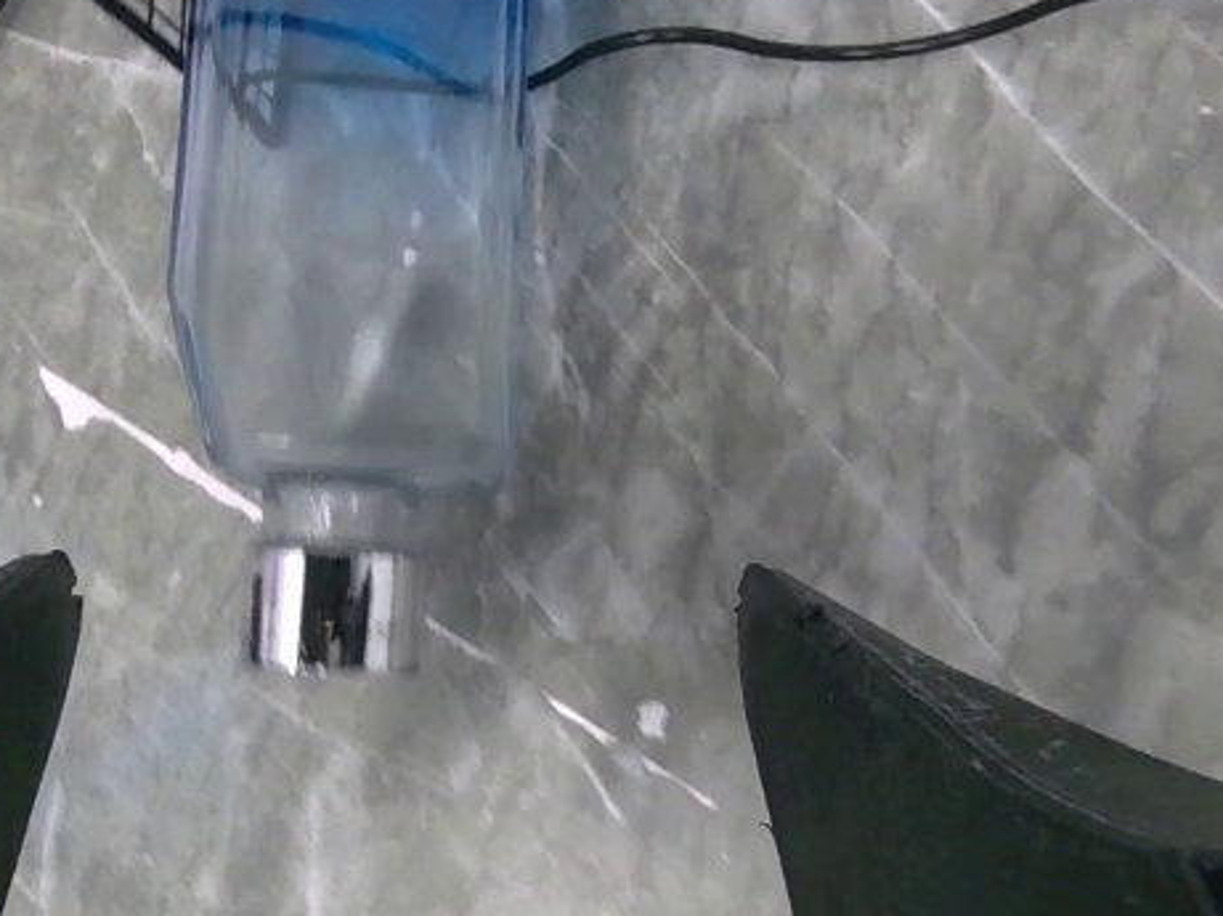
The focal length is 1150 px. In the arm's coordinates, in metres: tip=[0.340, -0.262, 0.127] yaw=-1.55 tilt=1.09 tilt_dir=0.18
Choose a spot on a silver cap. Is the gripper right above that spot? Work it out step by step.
Silver cap: pixel (330, 609)
Spot straight below the gripper: (564, 624)
Offset right in the image ≈ -0.028 m
Offset up in the image ≈ 0.000 m
Image right, in the arm's axes = (cos(yaw), sin(yaw)) = (cos(-1.55), sin(-1.55)) = (0.021, -1.000)
Image up, in the arm's axes = (-sin(yaw), cos(yaw)) = (1.000, 0.021)
Move = offset right × image right + offset up × image up = -0.028 × (0.021, -1.000) + 0.000 × (1.000, 0.021) = (-0.001, 0.028) m
New position = tip + move = (0.340, -0.262) + (-0.001, 0.028) = (0.339, -0.234) m
Length of the move = √((-0.001)² + 0.028²) = 0.028 m
Lined up (within 0.02 m)? 0.028 ≥ 0.02, so no
